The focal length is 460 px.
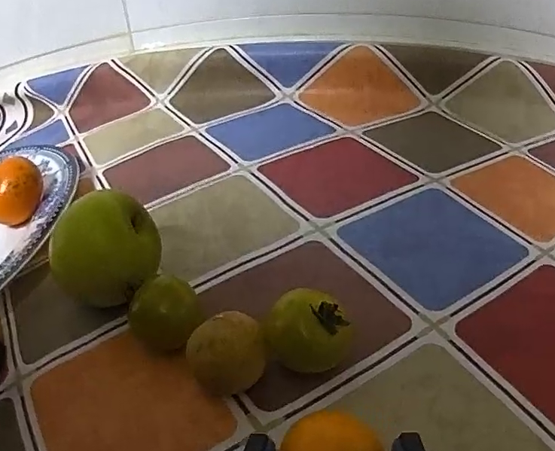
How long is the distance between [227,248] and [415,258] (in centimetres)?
8.6

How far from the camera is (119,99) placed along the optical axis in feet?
1.26

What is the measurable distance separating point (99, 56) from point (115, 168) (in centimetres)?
16.2

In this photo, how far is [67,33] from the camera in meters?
0.39

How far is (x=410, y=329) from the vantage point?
0.549ft

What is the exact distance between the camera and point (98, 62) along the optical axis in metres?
0.38

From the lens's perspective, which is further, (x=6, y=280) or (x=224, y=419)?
(x=6, y=280)

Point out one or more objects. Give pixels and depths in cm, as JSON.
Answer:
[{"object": "counter", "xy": [515, 255], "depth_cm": 19.5}]

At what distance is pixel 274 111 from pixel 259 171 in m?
0.08

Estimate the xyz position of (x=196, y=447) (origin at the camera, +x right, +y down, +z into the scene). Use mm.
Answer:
(-28, 71, 138)

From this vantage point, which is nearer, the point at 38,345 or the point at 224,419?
the point at 224,419

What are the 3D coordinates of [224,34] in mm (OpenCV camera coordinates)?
(-47, -162, 367)

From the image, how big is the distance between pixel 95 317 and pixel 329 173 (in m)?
0.15

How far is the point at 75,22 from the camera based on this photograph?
15.00 inches

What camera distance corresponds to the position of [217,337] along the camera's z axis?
0.481 ft

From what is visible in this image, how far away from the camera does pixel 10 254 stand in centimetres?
22.5

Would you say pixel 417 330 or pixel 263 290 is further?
pixel 263 290

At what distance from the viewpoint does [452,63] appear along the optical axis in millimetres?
315
